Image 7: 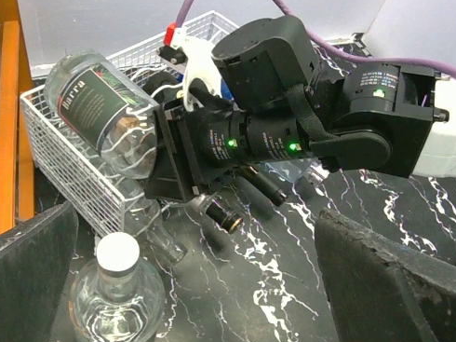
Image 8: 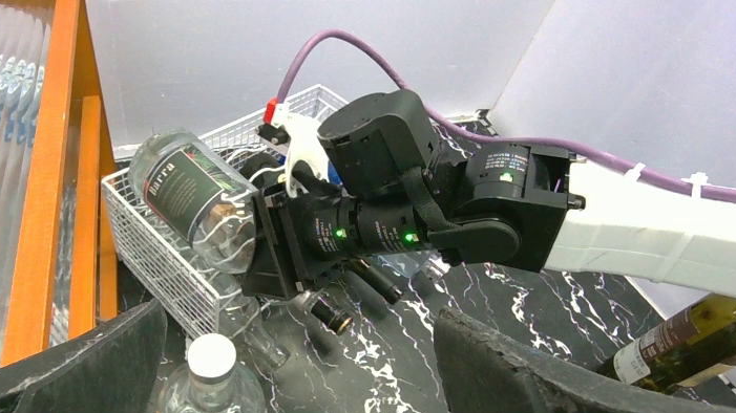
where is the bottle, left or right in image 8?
left
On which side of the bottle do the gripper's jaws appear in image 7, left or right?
right
